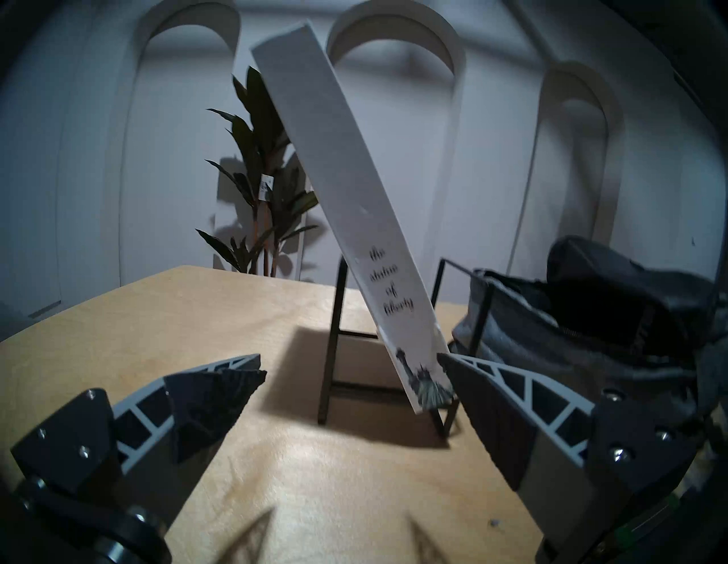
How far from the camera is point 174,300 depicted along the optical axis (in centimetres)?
41.3

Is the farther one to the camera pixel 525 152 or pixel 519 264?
pixel 519 264

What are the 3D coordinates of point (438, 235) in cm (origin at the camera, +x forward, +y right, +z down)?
(162.3, 48.3, -26.5)

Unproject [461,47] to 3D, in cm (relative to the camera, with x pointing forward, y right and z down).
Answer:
(137.3, 59.6, -133.6)

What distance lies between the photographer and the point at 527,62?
4.547 ft

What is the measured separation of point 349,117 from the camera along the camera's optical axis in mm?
155

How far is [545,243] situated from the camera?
6.064 feet

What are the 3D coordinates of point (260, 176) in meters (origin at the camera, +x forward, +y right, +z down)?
(1.305, -0.469, -0.503)

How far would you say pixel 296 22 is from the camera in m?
1.290

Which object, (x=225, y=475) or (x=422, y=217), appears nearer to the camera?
(x=225, y=475)

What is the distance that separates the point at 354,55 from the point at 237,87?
82.2 centimetres

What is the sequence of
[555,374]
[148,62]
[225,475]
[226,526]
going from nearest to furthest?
[226,526] < [225,475] < [555,374] < [148,62]

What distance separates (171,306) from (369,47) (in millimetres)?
1871

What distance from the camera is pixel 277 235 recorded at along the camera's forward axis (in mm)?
1496

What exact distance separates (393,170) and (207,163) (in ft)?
3.789

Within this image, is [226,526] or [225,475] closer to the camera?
[226,526]

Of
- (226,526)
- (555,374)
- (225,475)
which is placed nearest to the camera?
(226,526)

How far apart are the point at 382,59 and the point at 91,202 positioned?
79.63 inches

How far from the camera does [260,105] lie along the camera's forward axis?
112.6 cm

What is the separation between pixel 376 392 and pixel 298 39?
0.294m

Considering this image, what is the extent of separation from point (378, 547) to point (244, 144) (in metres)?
1.452

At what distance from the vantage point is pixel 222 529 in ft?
0.410

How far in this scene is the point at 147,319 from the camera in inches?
13.35
